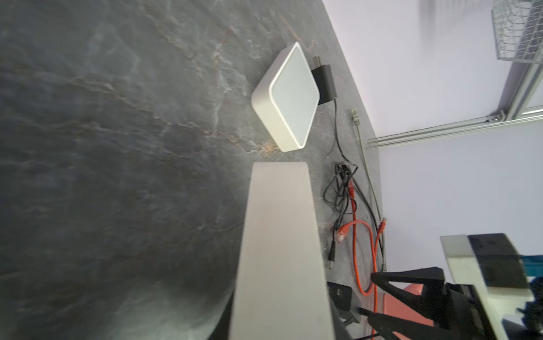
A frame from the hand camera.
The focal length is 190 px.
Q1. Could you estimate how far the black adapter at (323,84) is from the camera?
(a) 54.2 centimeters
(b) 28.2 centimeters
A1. b

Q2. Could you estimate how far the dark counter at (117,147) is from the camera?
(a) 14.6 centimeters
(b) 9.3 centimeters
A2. b

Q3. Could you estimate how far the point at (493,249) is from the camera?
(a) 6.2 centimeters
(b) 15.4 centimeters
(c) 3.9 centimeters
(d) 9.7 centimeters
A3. b

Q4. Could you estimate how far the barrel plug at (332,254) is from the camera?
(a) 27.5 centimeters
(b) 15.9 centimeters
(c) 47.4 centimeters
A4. a

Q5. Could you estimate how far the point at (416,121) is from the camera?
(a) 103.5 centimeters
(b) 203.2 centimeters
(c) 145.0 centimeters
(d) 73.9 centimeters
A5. d

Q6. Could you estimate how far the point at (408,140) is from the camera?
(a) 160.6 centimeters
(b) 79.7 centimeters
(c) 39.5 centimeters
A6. b

